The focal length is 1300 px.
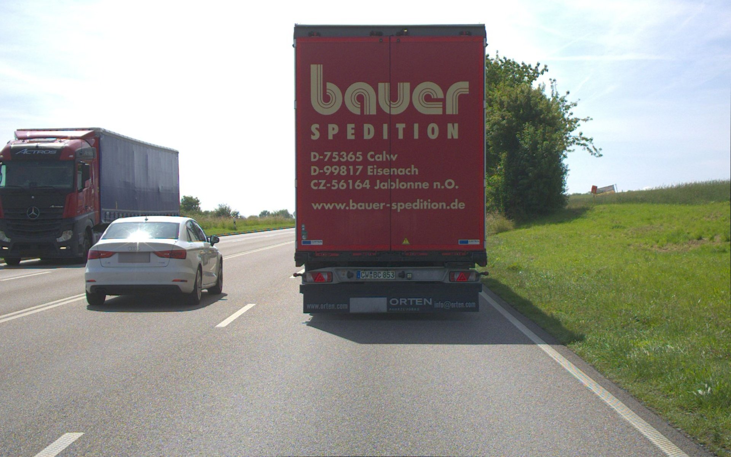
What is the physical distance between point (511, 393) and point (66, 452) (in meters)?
3.97

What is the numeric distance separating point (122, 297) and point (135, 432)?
10.1m

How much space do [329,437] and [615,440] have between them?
189cm

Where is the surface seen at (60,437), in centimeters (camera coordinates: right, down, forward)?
(-200, 141, 865)

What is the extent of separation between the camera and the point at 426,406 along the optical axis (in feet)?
32.7

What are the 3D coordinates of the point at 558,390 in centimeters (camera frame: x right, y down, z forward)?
(163, 138, 1090)

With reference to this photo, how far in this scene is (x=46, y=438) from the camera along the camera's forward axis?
343 inches

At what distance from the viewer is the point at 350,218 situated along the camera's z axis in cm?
1696

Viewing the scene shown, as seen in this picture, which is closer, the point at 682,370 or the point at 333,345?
the point at 682,370

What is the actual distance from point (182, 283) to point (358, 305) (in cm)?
297

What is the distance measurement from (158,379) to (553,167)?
2047 inches

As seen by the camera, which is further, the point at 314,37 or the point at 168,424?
the point at 314,37

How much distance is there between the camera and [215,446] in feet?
27.5

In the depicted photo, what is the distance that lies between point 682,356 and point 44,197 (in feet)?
97.4

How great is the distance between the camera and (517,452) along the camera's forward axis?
8107 millimetres

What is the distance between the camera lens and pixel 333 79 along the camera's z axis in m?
16.9

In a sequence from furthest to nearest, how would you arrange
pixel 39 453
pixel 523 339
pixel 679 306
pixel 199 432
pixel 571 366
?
pixel 679 306
pixel 523 339
pixel 571 366
pixel 199 432
pixel 39 453

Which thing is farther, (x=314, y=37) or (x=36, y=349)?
(x=314, y=37)

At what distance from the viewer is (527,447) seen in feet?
27.3

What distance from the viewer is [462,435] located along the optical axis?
8.80 m

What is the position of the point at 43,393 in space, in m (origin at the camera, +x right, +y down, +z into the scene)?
(-2.63, 1.39, 10.75)

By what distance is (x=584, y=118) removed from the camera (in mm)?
78723

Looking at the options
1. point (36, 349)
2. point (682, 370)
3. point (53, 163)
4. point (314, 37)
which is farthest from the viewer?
point (53, 163)
